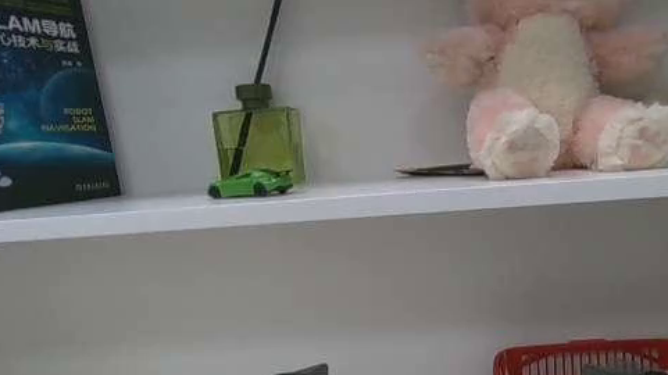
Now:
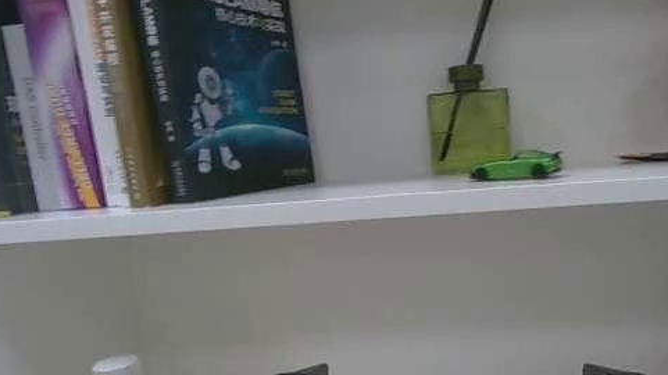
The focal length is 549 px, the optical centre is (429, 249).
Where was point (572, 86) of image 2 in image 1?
[363, 103]
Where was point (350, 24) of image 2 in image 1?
[148, 44]
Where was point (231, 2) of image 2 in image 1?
[3, 24]
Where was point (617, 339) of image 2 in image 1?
[422, 346]
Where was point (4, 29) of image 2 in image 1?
out of view
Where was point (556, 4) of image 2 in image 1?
[341, 25]
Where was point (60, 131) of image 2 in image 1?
out of view
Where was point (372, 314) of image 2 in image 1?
[188, 322]
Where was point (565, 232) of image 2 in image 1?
[365, 243]
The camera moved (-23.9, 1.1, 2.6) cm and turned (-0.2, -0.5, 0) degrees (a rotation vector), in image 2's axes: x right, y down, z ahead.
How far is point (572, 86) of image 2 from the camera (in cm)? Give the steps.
In image 1: (363, 103)
Lens distortion: small
Without the rotation = (363, 103) rotated by (0.2, 0.5, 0) degrees = (368, 101)
Parallax in x = 368 - 572 = -204 px
Pixels from centre = 368 - 429 = -61 px
Depth = (focal length * move right - pixels from centre * move ahead) / parallax = (549 * (-23.9) - (-61) * 2.6) / (-204) = (-13121.1 - (-158.6)) / (-204) = -12962.5 / (-204) = 63.5 cm
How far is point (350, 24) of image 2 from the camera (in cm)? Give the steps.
In image 1: (148, 44)
Lens distortion: small
Without the rotation = (148, 44) rotated by (0.2, 0.5, 0) degrees = (154, 43)
Parallax in x = 154 - 350 = -196 px
Pixels from centre = 154 - 429 = -275 px
Depth = (focal length * move right - pixels from centre * move ahead) / parallax = (549 * (-23.9) - (-275) * 2.6) / (-196) = (-13121.1 - (-715)) / (-196) = -12406.1 / (-196) = 63.3 cm
